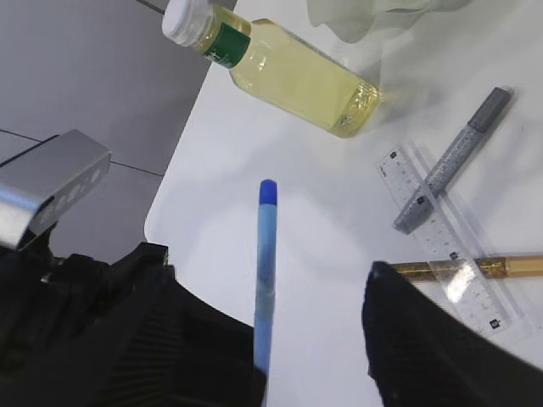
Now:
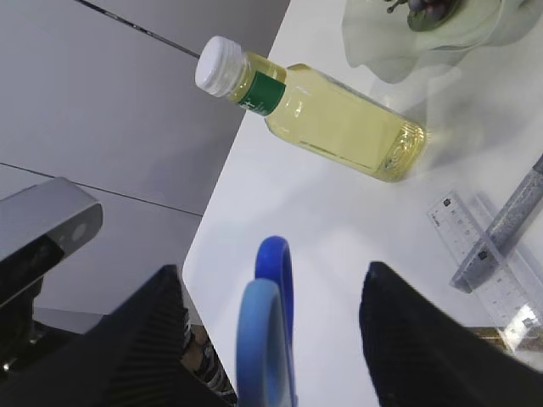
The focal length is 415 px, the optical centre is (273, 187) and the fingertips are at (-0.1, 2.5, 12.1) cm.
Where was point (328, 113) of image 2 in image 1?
[290, 68]
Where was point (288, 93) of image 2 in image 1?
[252, 47]
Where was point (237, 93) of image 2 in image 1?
[203, 44]
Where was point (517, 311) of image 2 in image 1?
[445, 246]
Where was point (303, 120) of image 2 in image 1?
[266, 75]
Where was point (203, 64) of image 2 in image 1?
[169, 12]
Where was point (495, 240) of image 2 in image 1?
[432, 187]
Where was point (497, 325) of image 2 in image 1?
[429, 259]
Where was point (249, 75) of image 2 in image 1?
[214, 26]
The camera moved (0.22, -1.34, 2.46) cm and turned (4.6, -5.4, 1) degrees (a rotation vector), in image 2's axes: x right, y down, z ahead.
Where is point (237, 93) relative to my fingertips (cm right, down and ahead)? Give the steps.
Match in image 1: (203, 44)
Lens distortion: small
With the camera's turn undone = (203, 44) rotated by (-4.6, 5.4, -1) degrees = (242, 83)
Parallax in y = 83 - 93 = -10 px
Pixels from centre = 83 - 187 = -104 px
Depth = (focal length * move down - pixels from centre * move ahead) / parallax = (415 * (-1.34) - (-104) * 2.46) / (-10) = (-556.1 - (-255.84)) / (-10) = -300.26 / (-10) = 30.0 cm
Right of the camera = (x - centre x) * depth / focal length = (237 - 273) * 30.0 / 415 = -2.6 cm
Down from the camera = (y - centre y) * depth / focal length = (93 - 187) * 30.0 / 415 = -6.8 cm
From the fingertips = (right, down, depth) - fingertips = (-2.6, -6.8, 30.0) - (-0.1, 2.5, 12.1) = (-2.5, -9.3, 17.9) cm
Would closing now pinch that exact spot? no
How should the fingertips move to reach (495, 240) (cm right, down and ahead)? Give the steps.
Match in image 1: (432, 187)
Lens distortion: small
With the camera's turn undone = (432, 187) rotated by (-4.6, 5.4, -1) degrees = (480, 218)
Parallax in y = 218 - 240 = -22 px
Pixels from centre = 218 - 187 = 31 px
Depth = (focal length * move down - pixels from centre * move ahead) / parallax = (415 * (-1.34) - 31 * 2.46) / (-22) = (-556.1 - 76.26) / (-22) = -632.36 / (-22) = 28.7 cm
Right of the camera: about 15.2 cm
Down from the camera: about 3.6 cm
From the fingertips = (right, down, depth) - fingertips = (15.2, 3.6, 28.7) - (-0.1, 2.5, 12.1) = (15.3, 1.1, 16.6) cm
Would closing now pinch that exact spot? no
